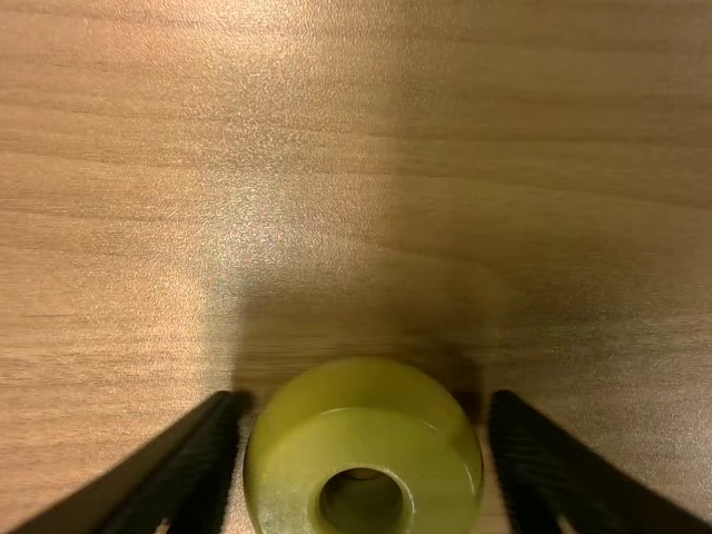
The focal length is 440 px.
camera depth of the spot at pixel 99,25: 8.1 centimeters
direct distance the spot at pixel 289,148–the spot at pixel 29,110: 5.2 centimeters
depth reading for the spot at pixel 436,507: 8.0 centimeters
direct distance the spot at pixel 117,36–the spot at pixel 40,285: 5.4 centimeters
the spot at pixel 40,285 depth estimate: 9.3 centimeters
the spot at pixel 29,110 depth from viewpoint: 8.5 centimeters
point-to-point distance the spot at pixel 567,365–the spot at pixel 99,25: 11.8 centimeters
